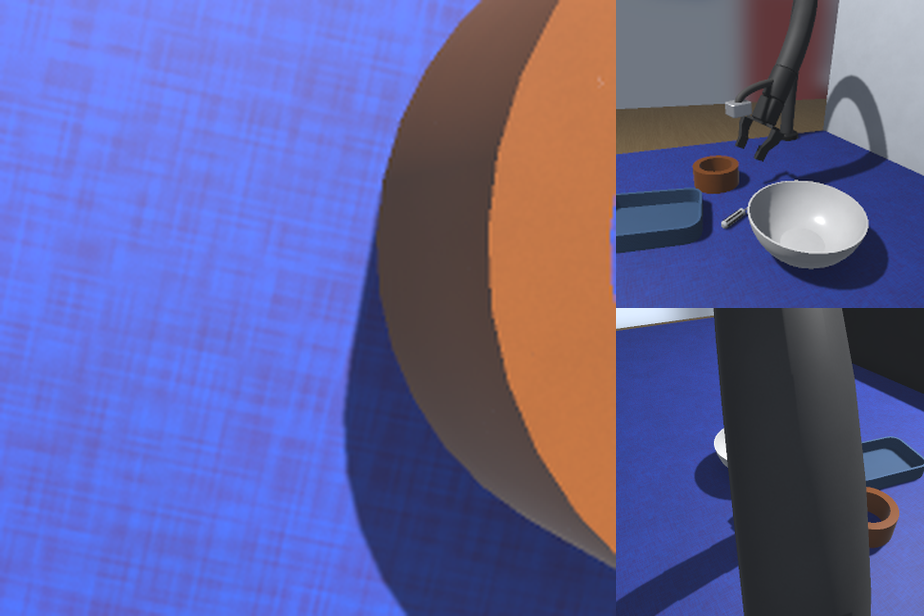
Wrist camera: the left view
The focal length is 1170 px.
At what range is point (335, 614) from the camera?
0.194m

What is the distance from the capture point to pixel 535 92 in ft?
0.476

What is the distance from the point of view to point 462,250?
154 millimetres

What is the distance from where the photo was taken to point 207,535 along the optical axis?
18.8 cm

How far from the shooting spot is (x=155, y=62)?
18.3cm
